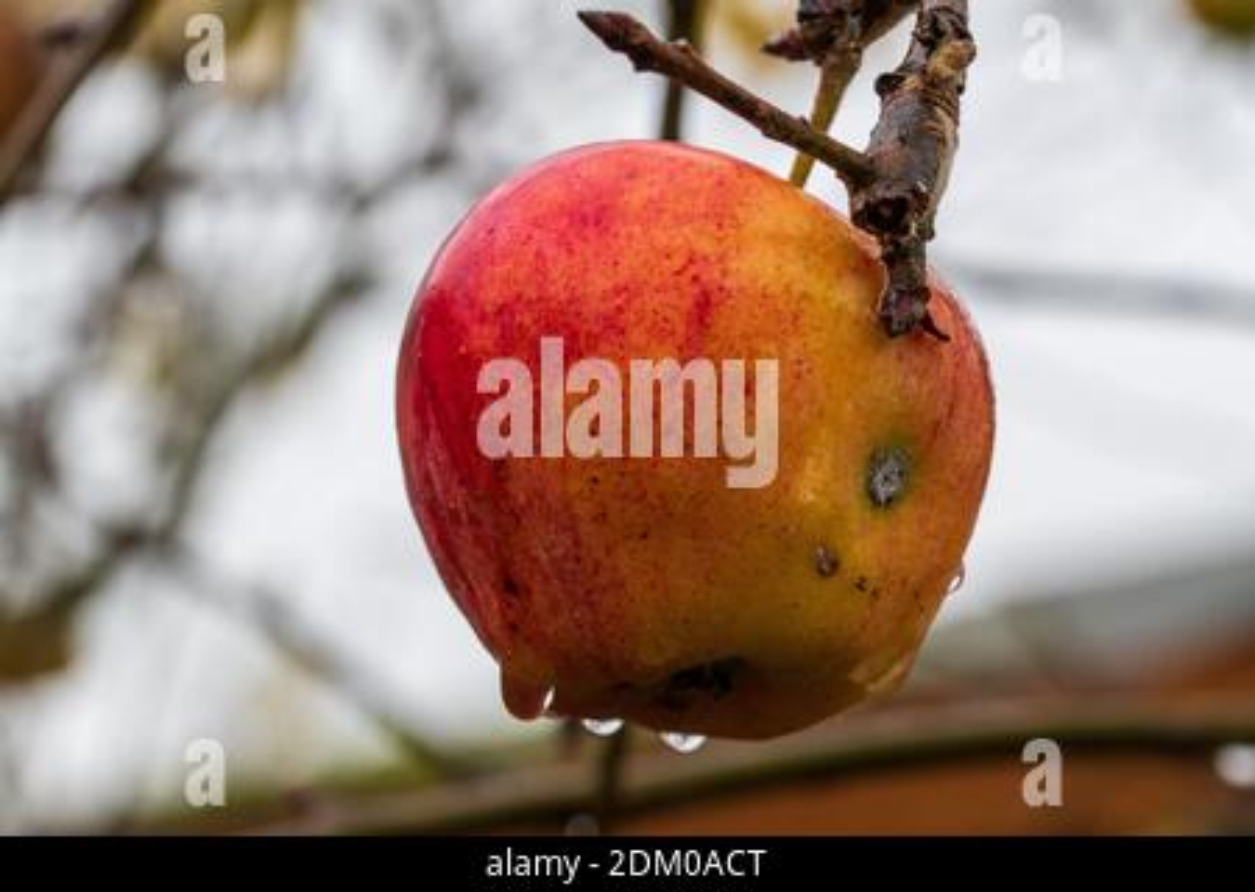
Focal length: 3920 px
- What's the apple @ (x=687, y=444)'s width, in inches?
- About 3.1 inches.
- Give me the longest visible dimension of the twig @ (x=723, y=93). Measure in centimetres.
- 3.8 centimetres.
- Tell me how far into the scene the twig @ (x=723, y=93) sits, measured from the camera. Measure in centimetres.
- 45.1 centimetres, roughly.
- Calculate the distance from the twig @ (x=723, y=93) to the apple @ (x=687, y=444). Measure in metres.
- About 0.049 metres apart.
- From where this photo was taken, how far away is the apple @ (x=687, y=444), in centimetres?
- Close to 47.8 centimetres.
